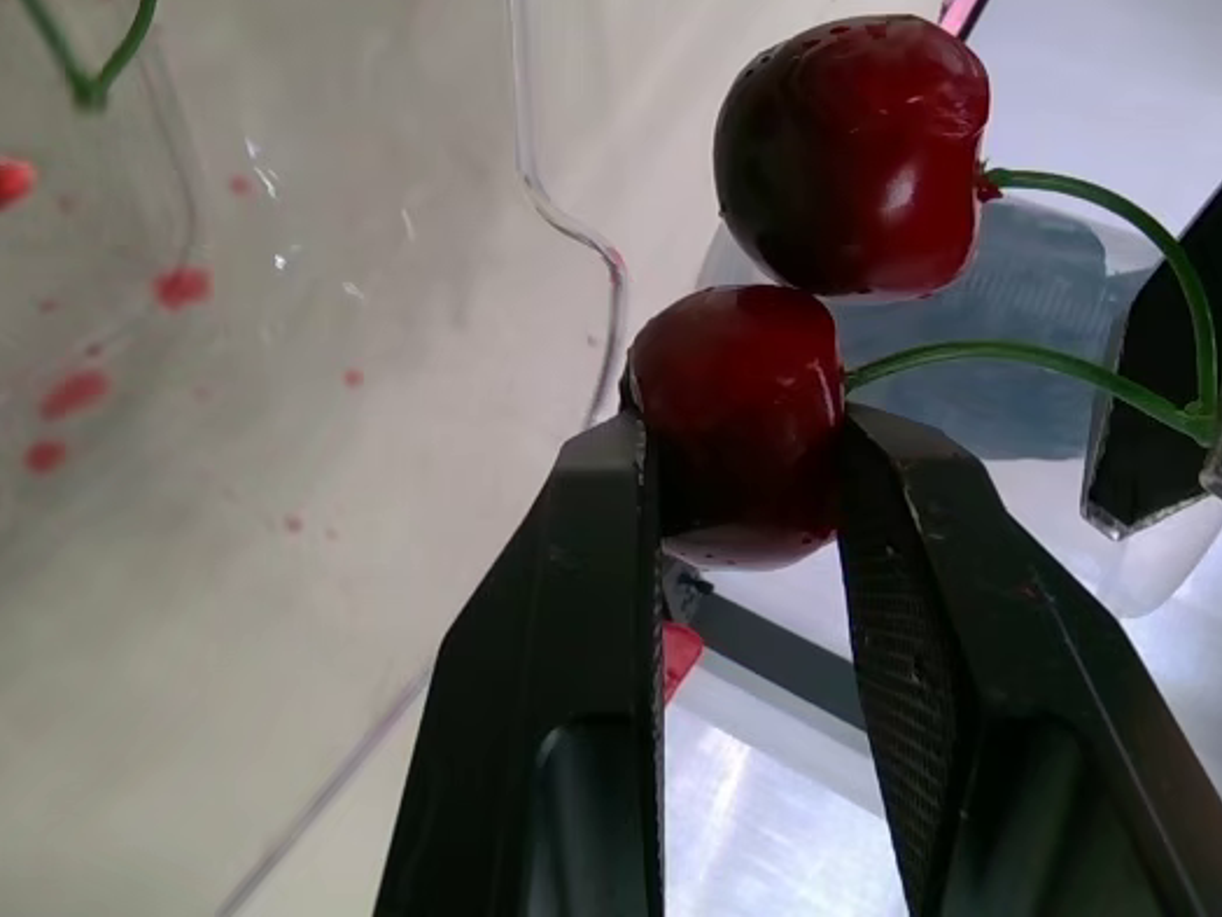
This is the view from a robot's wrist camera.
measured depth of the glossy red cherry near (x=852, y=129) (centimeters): 9.0
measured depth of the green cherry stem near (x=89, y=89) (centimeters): 13.6
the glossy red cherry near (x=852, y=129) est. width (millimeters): 28
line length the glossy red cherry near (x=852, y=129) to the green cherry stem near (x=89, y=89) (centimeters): 11.5
